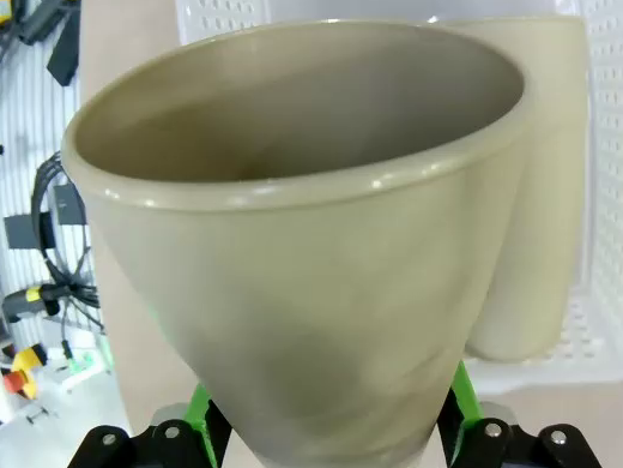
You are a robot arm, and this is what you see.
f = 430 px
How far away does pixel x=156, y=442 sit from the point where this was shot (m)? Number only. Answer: 0.093
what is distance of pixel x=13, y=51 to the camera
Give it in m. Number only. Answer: 0.590
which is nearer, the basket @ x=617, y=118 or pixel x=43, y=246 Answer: basket @ x=617, y=118
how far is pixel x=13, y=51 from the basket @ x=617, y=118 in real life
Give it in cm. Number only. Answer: 83.6
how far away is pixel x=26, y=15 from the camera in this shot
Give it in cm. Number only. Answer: 52.5
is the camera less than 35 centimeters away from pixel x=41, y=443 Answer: no
